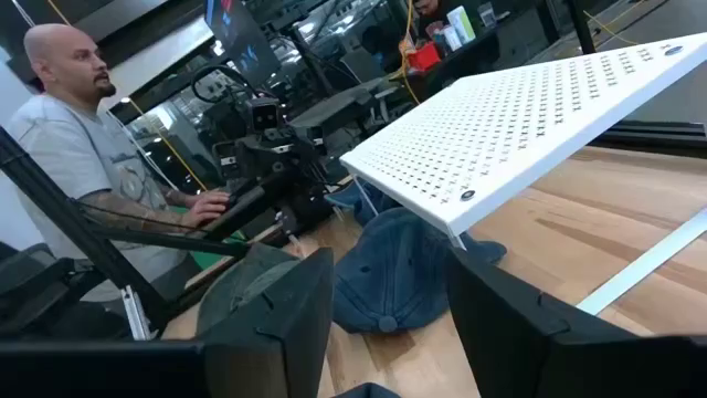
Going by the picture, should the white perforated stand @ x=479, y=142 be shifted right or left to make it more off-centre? Right.
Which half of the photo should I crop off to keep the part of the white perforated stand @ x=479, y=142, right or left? Left.
